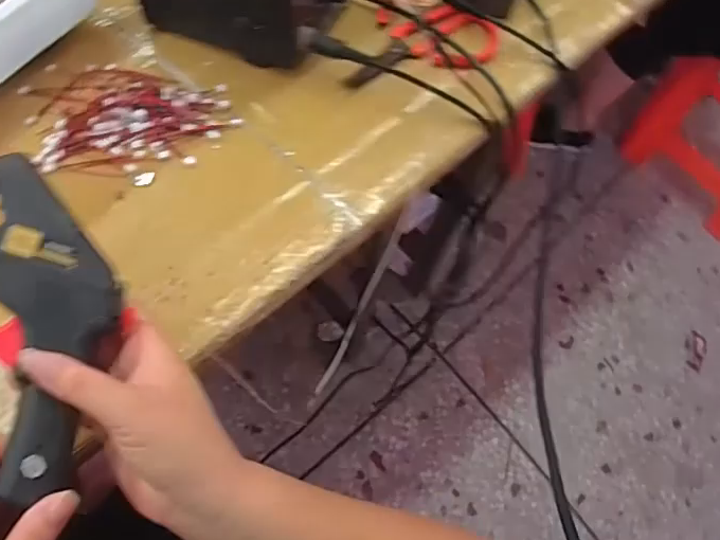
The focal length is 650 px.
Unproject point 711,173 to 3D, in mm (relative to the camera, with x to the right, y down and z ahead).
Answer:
(970, -280, 1577)

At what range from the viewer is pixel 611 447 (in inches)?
47.81

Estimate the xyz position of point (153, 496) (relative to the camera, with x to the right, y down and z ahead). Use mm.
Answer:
(-102, 114, 302)

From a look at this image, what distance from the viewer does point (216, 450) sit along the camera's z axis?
0.30m

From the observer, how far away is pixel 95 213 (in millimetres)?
410

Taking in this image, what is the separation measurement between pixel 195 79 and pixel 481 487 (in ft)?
3.04

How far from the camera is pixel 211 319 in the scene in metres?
0.39

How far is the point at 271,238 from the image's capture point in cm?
41.8

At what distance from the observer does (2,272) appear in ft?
0.96

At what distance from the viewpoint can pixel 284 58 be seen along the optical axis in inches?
18.96

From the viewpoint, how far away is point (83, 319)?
0.31 m

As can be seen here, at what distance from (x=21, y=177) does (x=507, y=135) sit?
1.18 m

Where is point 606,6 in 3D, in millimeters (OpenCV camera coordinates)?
(259, -264, 586)

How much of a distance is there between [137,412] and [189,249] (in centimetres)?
14.3

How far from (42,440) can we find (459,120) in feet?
1.20

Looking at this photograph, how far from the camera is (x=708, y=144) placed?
1.60 m
